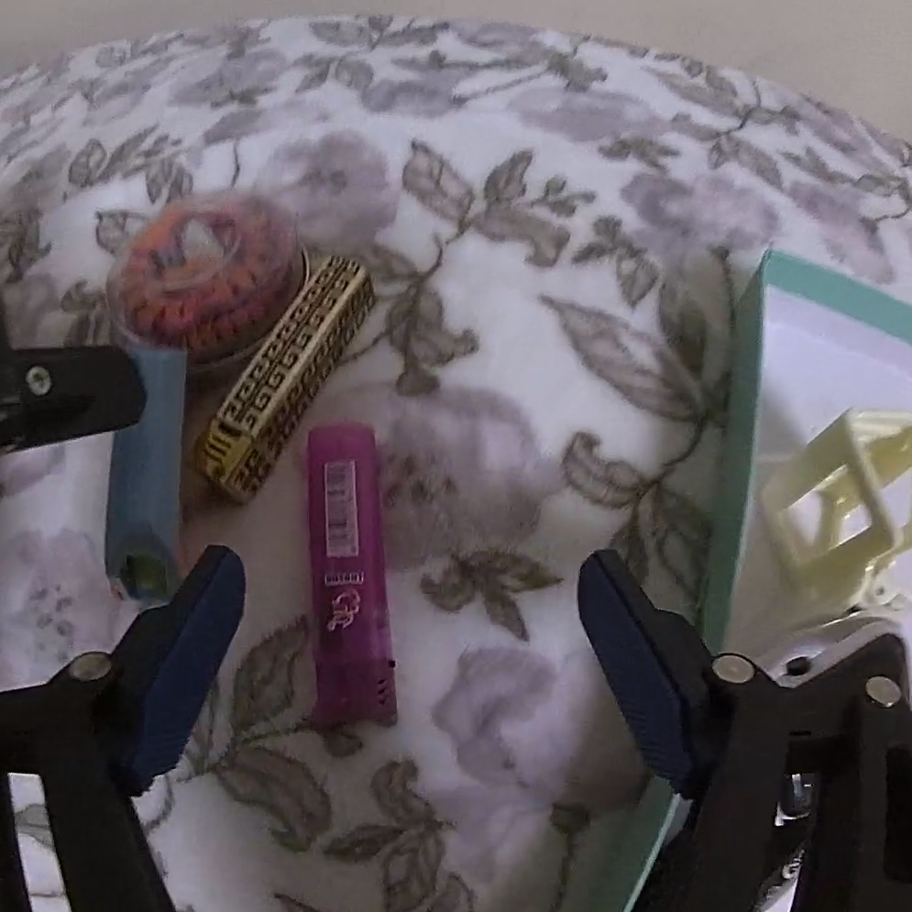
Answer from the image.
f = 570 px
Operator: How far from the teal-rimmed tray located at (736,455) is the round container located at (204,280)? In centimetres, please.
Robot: approx 17.0 centimetres
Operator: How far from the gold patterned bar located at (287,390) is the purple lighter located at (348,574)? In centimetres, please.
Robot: approx 5.4 centimetres
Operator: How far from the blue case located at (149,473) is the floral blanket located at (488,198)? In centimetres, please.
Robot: approx 16.0 centimetres
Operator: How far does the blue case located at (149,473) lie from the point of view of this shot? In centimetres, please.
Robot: About 12.3 centimetres from the camera.
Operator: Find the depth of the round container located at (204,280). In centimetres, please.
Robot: 17.4 centimetres, roughly.
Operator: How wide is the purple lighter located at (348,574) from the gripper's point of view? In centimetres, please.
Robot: It measures about 1.9 centimetres.
